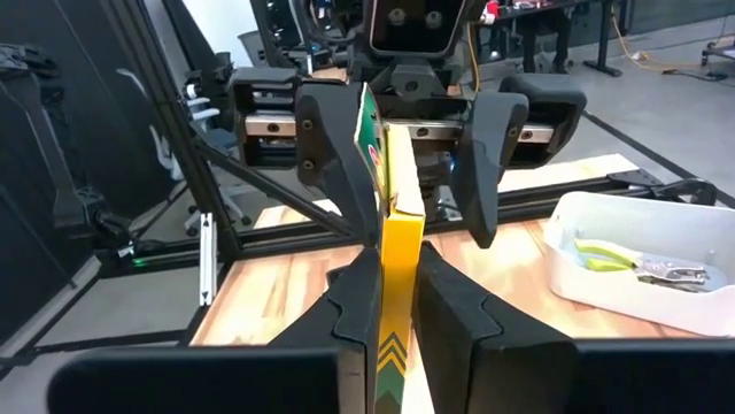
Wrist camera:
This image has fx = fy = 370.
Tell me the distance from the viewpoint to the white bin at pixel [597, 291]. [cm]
43.1 cm
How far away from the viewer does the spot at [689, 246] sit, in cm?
45.6 cm
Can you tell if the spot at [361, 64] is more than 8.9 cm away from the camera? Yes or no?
Yes
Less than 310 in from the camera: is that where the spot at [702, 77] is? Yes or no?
Yes
